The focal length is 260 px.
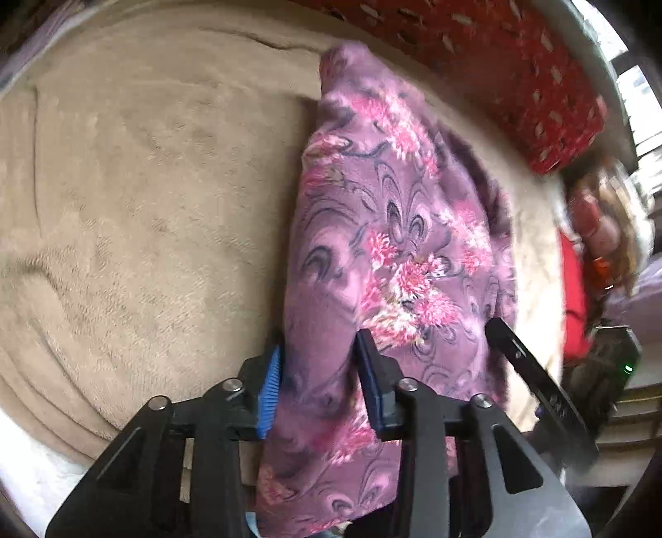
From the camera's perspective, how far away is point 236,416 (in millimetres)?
63

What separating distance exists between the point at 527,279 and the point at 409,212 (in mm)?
268

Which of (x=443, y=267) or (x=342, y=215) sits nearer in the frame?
(x=342, y=215)

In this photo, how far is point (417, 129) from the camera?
170mm

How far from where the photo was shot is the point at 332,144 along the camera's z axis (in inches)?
4.55

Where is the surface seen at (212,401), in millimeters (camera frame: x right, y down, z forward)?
(-34, 39, 65)

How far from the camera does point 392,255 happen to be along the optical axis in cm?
13.3

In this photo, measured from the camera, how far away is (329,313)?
0.100 metres

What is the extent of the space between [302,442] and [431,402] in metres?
0.063

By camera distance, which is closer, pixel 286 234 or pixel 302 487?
pixel 302 487

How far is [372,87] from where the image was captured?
0.144 m

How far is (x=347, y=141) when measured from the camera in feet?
0.391

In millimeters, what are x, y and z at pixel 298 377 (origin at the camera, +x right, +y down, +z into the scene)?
(-11, 43, 98)

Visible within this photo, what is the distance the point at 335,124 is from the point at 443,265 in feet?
0.375

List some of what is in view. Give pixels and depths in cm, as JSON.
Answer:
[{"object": "plush beige blanket", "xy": [145, 198], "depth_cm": 12.1}]

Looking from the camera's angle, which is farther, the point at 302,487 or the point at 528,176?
the point at 528,176

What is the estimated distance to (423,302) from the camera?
0.144 meters

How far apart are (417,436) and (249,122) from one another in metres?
0.200
